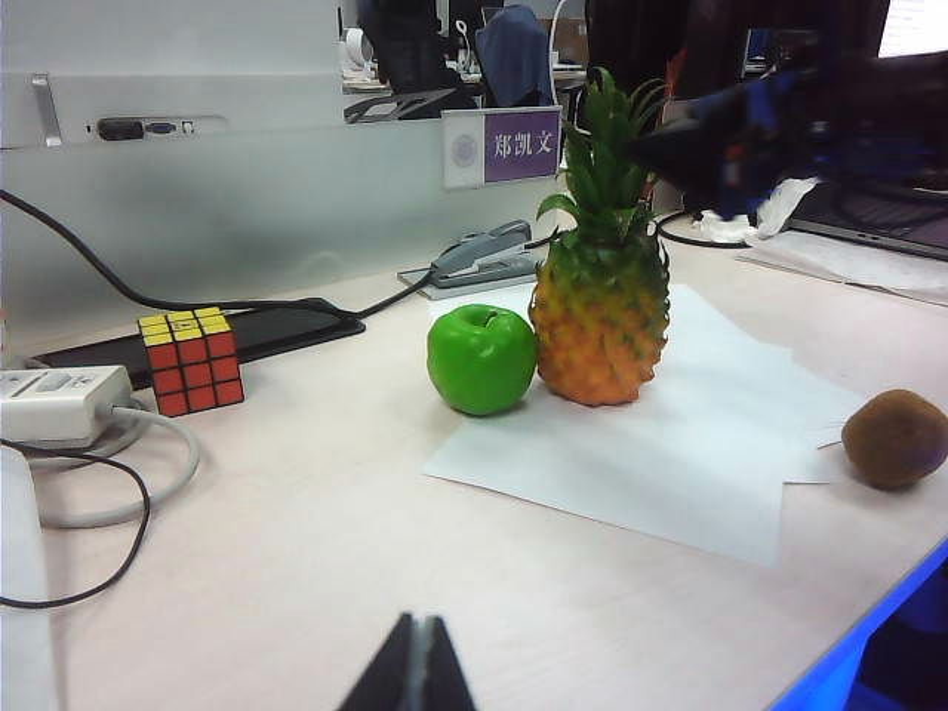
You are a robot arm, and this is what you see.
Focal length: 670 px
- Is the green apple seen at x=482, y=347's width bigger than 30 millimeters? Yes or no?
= Yes.
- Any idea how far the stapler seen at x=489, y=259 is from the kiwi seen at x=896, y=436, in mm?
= 448
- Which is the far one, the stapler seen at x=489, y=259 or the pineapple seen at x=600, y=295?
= stapler
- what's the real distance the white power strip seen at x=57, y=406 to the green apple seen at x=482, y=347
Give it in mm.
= 264
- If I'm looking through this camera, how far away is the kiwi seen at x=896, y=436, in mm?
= 391
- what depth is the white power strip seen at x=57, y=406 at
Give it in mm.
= 411
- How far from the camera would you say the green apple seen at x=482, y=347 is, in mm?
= 450
